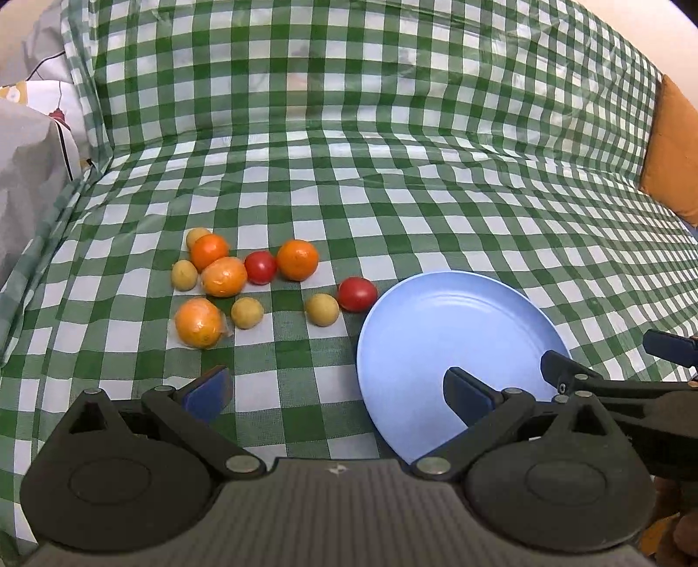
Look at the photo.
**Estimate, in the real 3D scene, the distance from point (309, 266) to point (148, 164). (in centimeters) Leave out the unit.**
34.1

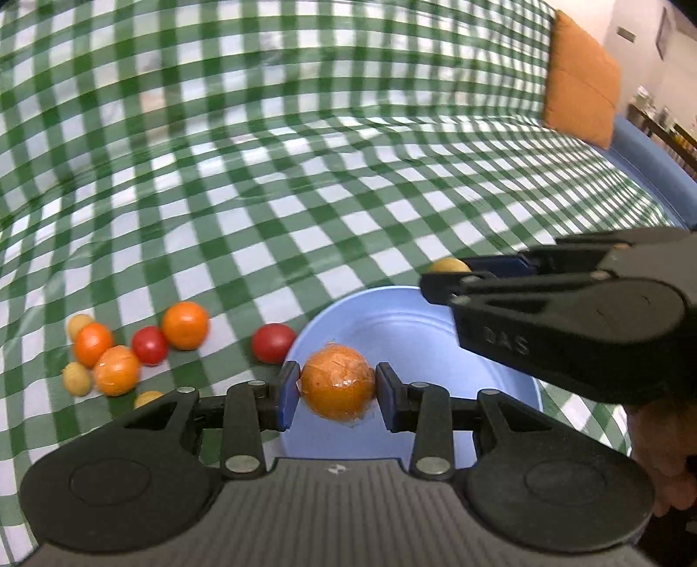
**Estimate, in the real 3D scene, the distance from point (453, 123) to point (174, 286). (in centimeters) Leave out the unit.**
55.5

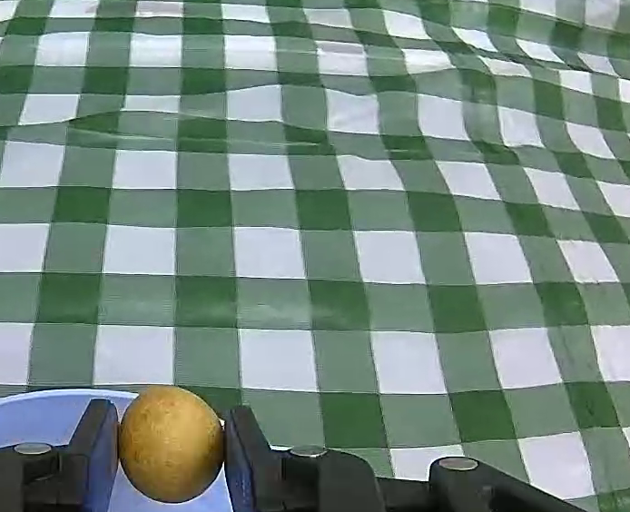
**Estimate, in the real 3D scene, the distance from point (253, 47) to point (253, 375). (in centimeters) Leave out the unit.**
24.3

